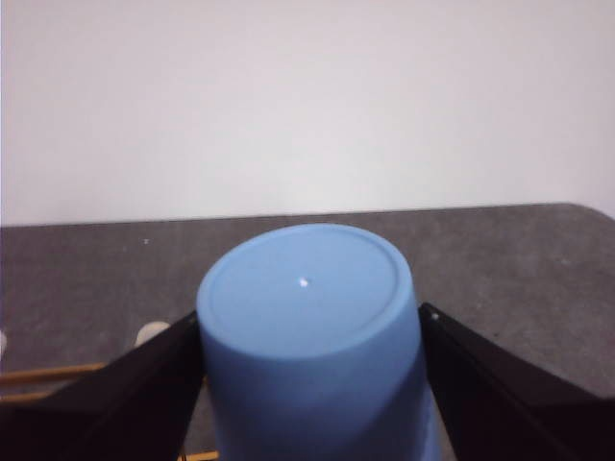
### The point at [226, 280] — depth? Use centimetres. Answer in a sentence.
Its depth is about 11.1 centimeters.

### i need the depth for the point at [245, 264]
Use centimetres. Tell me briefly.
Roughly 11.5 centimeters from the viewpoint.

### What's the range from the camera to the cup seen at [307, 337]? Use centimetres. Answer in a sentence.
The camera is 9.4 centimeters from the cup seen at [307, 337].

